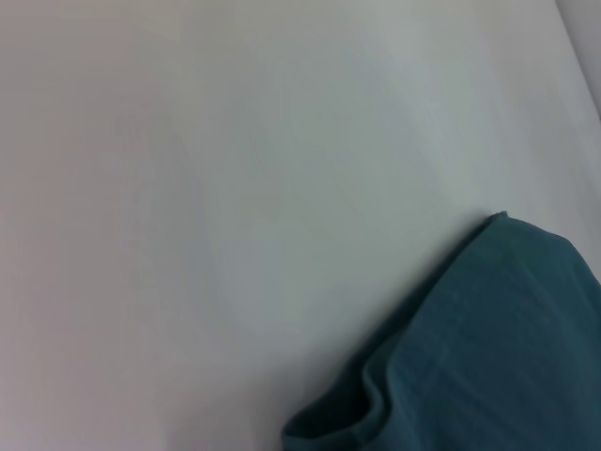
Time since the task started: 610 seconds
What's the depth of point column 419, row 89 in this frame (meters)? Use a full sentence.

The estimated depth of point column 419, row 89 from the camera is 0.352 metres.

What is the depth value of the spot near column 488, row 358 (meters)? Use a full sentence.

The spot near column 488, row 358 is at a depth of 0.236 metres.

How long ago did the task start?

The task started 610 seconds ago.

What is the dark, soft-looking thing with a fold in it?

It is a piece of cloth, possibly a garment.

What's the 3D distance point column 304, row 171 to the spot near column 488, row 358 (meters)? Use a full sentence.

The distance separating point column 304, row 171 and the spot near column 488, row 358 is roughly 0.109 metres.

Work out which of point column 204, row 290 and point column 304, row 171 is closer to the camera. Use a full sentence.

Weighing point column 204, row 290 against point column 304, row 171 for camera distance, the nearer is point column 204, row 290.

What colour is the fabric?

Dark teal.

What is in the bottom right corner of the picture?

It is part of a folded piece of fabric.

